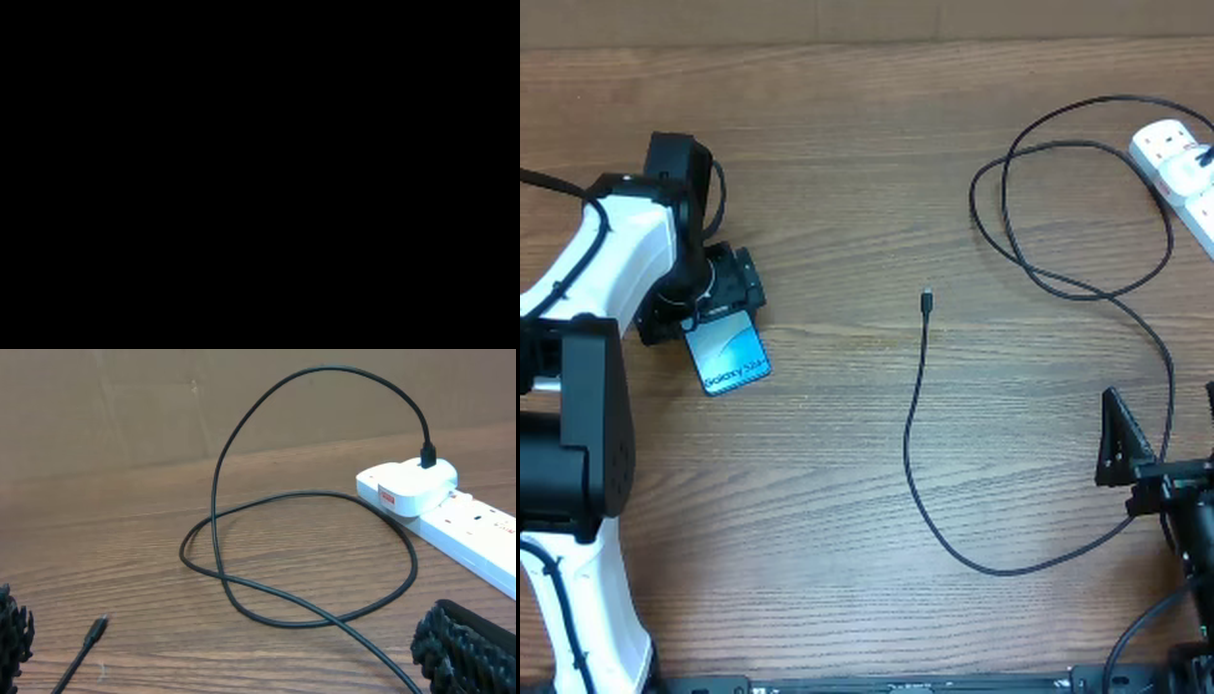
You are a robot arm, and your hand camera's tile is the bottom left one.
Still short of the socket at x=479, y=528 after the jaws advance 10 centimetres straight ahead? Yes
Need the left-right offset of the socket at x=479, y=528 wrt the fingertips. Close to 20.8 centimetres right.
